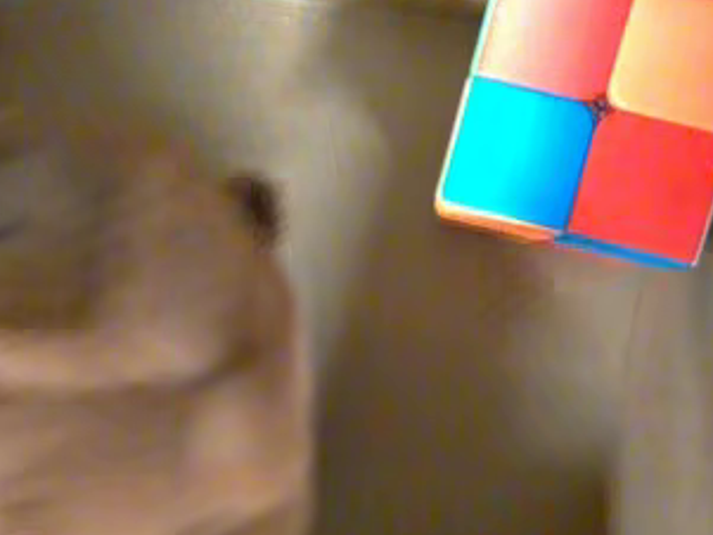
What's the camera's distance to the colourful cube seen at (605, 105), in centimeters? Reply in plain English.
The estimated depth of the colourful cube seen at (605, 105) from the camera is 14.7 cm.
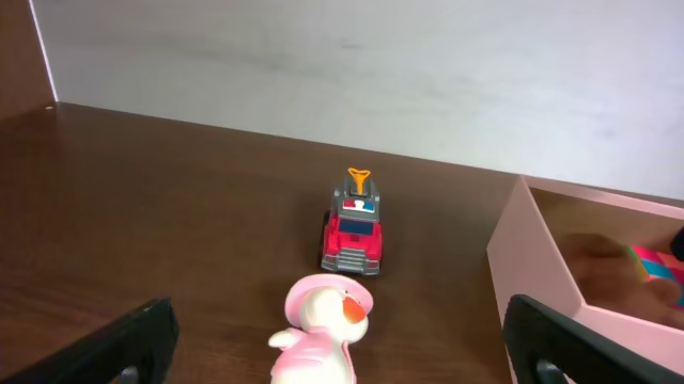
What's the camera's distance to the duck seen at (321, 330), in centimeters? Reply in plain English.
The estimated depth of the duck seen at (321, 330) from the camera is 23.1 cm.
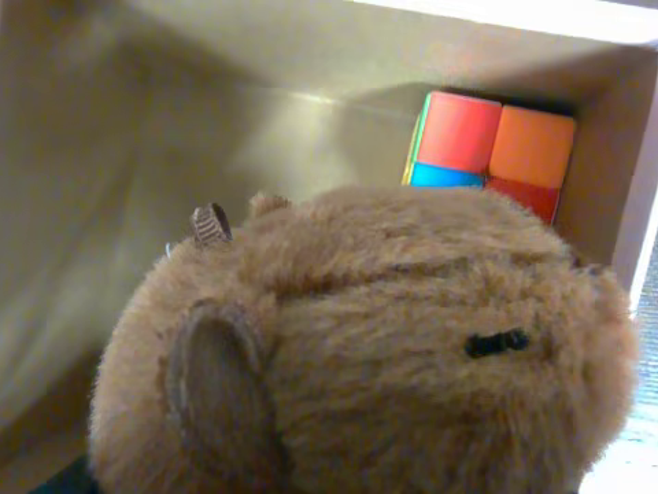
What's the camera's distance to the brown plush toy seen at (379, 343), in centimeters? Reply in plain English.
The estimated depth of the brown plush toy seen at (379, 343) from the camera is 6.0 cm.
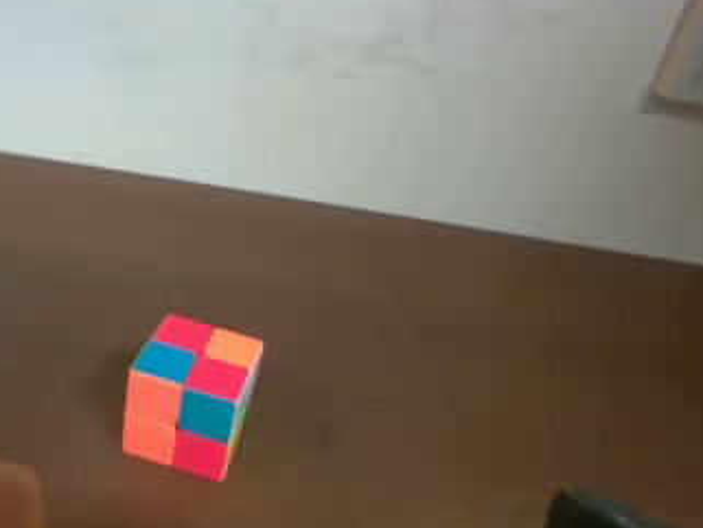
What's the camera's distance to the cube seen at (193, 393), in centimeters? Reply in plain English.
The estimated depth of the cube seen at (193, 393) from the camera is 29.8 cm.
